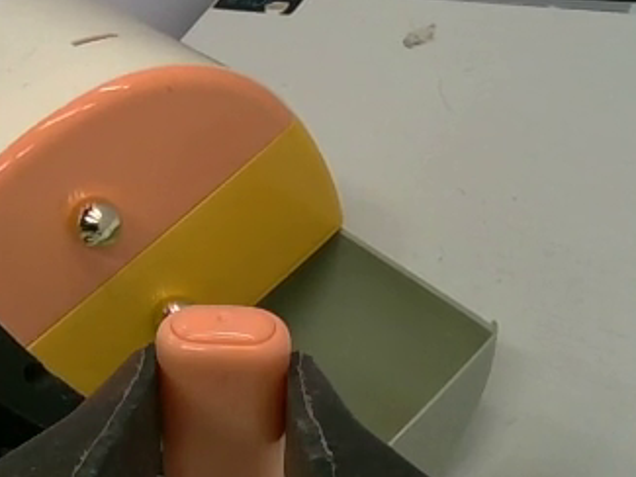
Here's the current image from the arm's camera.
lens-to-cream container at (12, 92) distance (inches) = 13.3
camera range to the point at (421, 284) (inches) = 15.8
the point at (202, 145) depth value (inches) = 14.0
the point at (392, 200) camera depth (inches) = 22.5
the point at (298, 454) z-depth (inches) = 3.9
